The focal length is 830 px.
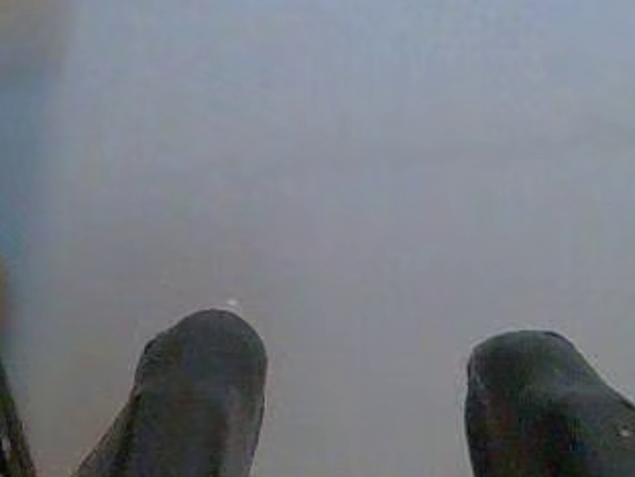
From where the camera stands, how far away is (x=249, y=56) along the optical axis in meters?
0.437

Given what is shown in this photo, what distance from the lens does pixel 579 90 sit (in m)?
0.467

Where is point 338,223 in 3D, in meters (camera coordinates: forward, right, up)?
(0.490, 0.013, 0.008)

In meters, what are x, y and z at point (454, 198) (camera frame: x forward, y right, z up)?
(0.490, 0.081, 0.023)

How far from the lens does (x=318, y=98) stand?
1.482 feet

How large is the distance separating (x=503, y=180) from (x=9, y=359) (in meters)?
0.322

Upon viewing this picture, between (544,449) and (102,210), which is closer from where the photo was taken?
(544,449)

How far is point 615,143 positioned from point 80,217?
0.311 m

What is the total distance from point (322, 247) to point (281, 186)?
4.8cm

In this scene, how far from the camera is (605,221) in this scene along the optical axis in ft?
1.668

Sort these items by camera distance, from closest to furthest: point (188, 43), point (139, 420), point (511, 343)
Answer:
point (139, 420) < point (511, 343) < point (188, 43)

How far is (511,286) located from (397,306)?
2.88 inches

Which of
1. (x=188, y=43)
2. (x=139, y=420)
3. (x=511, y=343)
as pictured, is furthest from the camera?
(x=188, y=43)

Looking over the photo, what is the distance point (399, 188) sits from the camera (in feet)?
1.587

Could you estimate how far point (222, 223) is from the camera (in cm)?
48.2

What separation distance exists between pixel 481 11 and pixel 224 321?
0.379m

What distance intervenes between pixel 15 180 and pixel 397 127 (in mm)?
213

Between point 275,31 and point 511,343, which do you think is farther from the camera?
point 275,31

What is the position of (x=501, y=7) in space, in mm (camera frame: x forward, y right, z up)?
(439, 96, 120)

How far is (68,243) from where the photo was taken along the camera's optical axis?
47.7 centimetres

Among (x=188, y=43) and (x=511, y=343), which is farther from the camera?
(x=188, y=43)

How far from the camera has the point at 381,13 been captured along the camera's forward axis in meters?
0.433

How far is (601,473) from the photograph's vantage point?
0.067m
